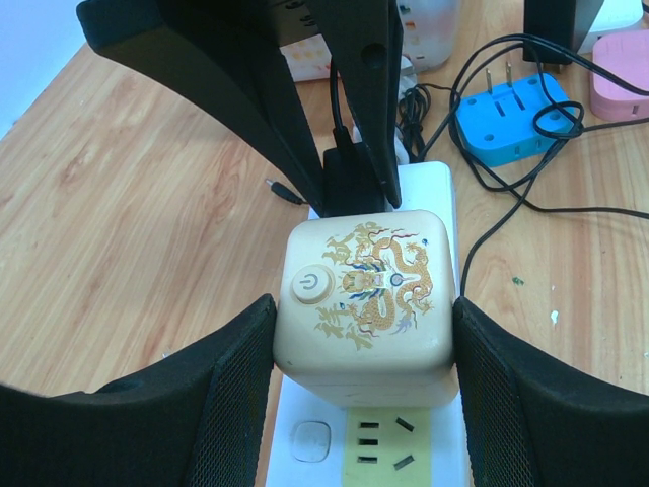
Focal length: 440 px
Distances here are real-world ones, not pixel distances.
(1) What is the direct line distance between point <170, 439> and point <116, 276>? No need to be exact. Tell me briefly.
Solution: Close to 293 millimeters.
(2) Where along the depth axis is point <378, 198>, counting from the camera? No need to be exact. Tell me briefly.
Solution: The camera is 180 millimeters from point <378, 198>.
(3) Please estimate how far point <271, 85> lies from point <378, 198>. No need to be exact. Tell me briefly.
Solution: Just about 60 millimeters.
